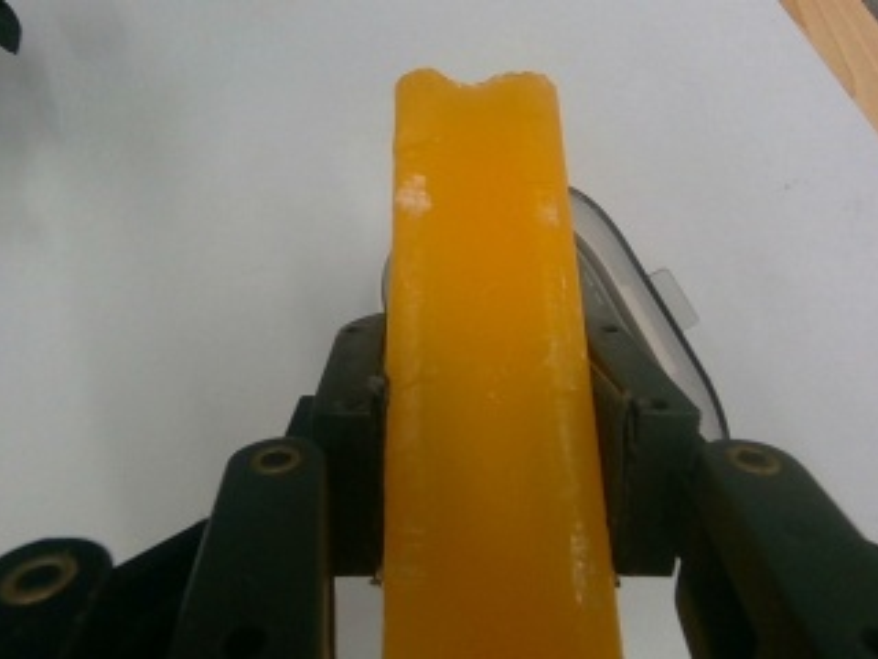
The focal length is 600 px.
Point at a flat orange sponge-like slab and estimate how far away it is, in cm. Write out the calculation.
Location: (484, 358)
Edge pixels: (386, 368), (589, 361)
Size in the image = √((589 − 386)² + (368 − 361)²) = 203 px
True size ≈ 2.9 cm
Distance = focal length × true size / size in the image = 600 × 2.9 / 203 = 8.6 cm
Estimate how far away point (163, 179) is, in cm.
26.5
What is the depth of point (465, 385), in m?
0.083
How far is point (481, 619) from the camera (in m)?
0.073
